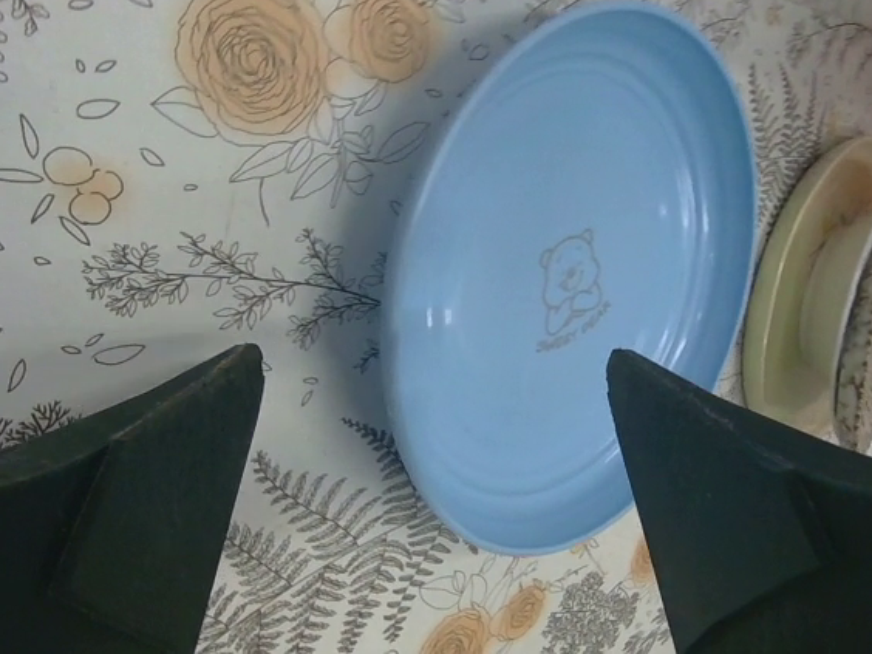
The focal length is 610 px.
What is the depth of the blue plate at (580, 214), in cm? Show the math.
Real size ≈ 18.8 cm
Edge pixels: (431, 504), (708, 46)
Apparent size = sqrt((708 - 431)^2 + (504 - 46)^2) = 535 px
Depth = focal length * real size / apparent size = 610 * 18.8 / 535 = 21.4 cm
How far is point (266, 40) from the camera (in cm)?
15.3
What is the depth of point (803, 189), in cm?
34.1
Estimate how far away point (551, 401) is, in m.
0.246
